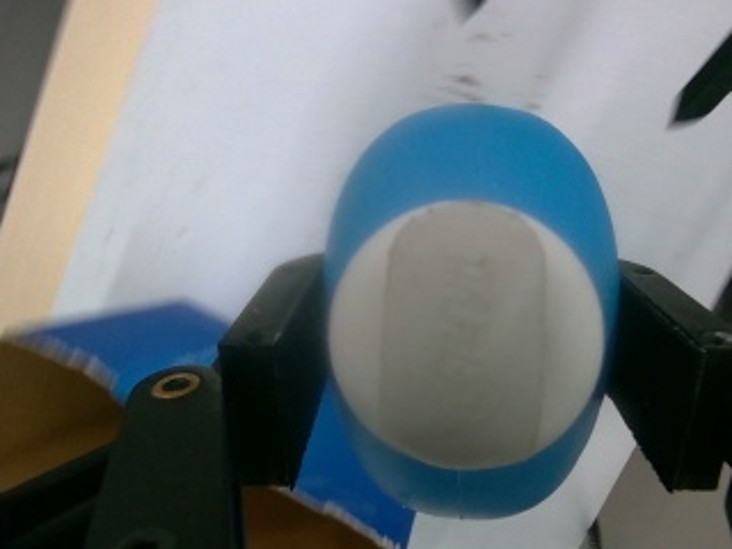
Would you say the rounded off-white cap at pixel (465,332) sits under 7 inches away from the camera? True or false? true
Does the gap between the lens and the spot at (14,106) exceed 20 inches? True or false? true
Which would the camera see as farther away: the spot at (69,444) or the spot at (101,53)? the spot at (101,53)
How much distance separates the camera from the spot at (536,440) (inches)? roughly 2.9 inches
How far do you reckon the rounded off-white cap at pixel (465,332) is from the spot at (14,106) (inches)? roughly 61.4 inches
I'd like to know which is nearer the camera: the spot at (30,65) or the spot at (124,223). the spot at (124,223)
